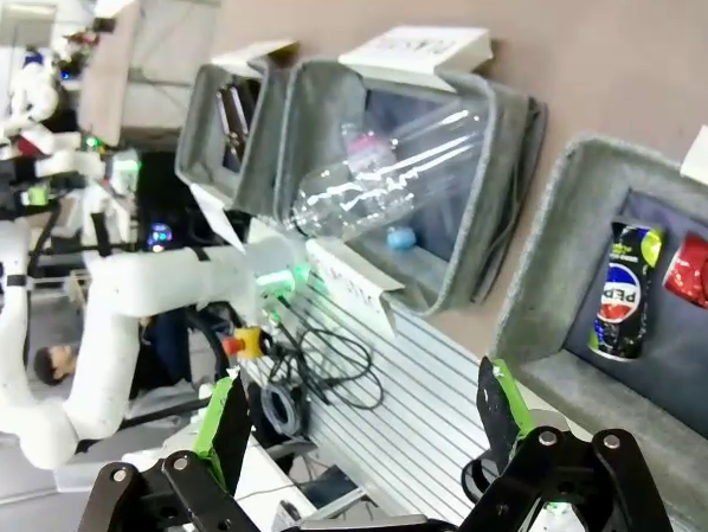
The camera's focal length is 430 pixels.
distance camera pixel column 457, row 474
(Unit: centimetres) Looks like 65.7 cm.
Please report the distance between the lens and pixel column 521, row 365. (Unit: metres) I'd say 0.373 m.
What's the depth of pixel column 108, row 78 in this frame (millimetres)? Maybe 1521 mm.
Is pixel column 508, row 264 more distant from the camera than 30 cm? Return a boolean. true
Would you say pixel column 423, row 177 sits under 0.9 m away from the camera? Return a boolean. true
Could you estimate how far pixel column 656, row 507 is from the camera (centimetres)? 6.8 cm, roughly.
